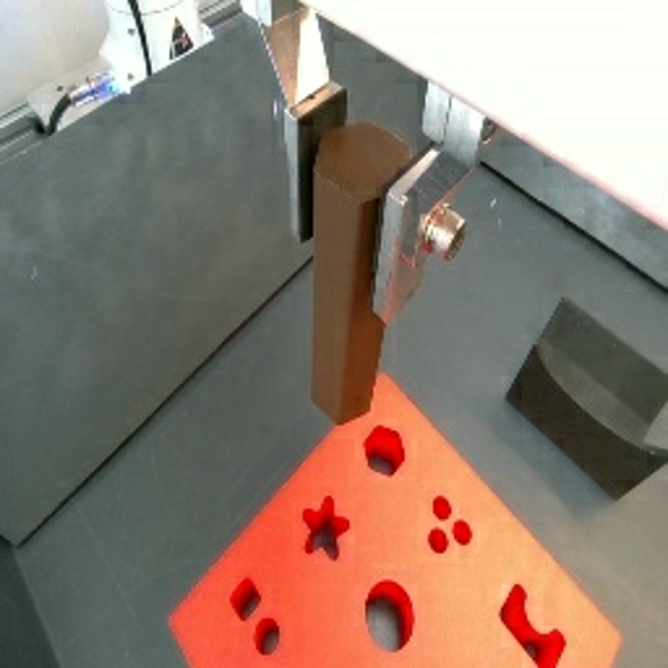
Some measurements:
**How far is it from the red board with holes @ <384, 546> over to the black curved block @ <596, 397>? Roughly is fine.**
Measured in 3D, the distance from the red board with holes @ <384, 546> to the black curved block @ <596, 397> is 26 cm.

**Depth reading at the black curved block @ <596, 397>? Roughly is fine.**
The black curved block @ <596, 397> appears at a camera distance of 41 cm.

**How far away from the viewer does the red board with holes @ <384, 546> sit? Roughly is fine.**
From the viewpoint of this photo, the red board with holes @ <384, 546> is 31 cm away.

